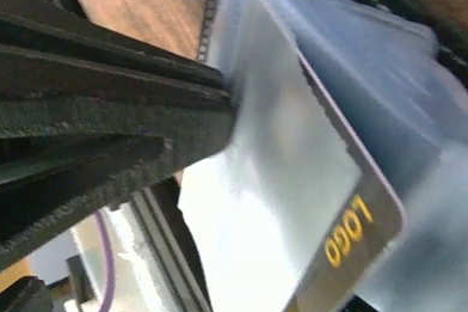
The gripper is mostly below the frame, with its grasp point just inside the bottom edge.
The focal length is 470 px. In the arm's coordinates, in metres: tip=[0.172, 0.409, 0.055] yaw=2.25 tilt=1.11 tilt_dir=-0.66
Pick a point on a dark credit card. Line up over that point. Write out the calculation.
Dark credit card: at (346, 232)
Spot straight below the gripper: (259, 268)
Gap right in the image ≈ 0.018 m
Gap up in the image ≈ 0.032 m
Image right, in the arm's axes = (cos(yaw), sin(yaw)) = (cos(2.25), sin(2.25)) = (-0.628, 0.778)
Image up, in the arm's axes = (-sin(yaw), cos(yaw)) = (-0.778, -0.628)
Move = gap right * image right + gap up * image up = 0.018 * (-0.628, 0.778) + 0.032 * (-0.778, -0.628) = (-0.036, -0.006) m
Goal = tip + move = (0.172, 0.409) + (-0.036, -0.006) = (0.136, 0.403) m
Distance to move = sqrt((-0.036)^2 + (-0.006)^2) = 0.036 m
Lined up already (within 0.02 m)? 0.036 >= 0.02, so no
